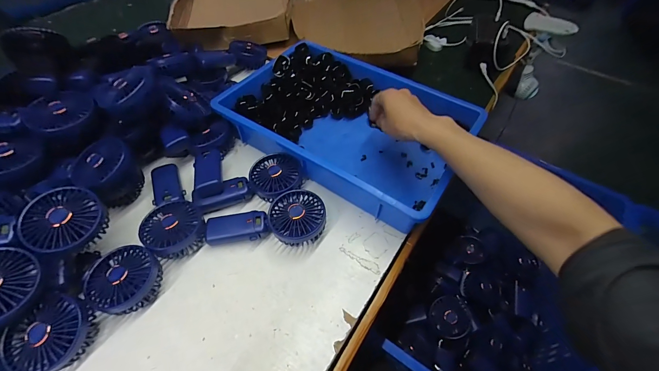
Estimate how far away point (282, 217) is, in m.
0.455
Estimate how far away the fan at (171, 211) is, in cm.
48.9
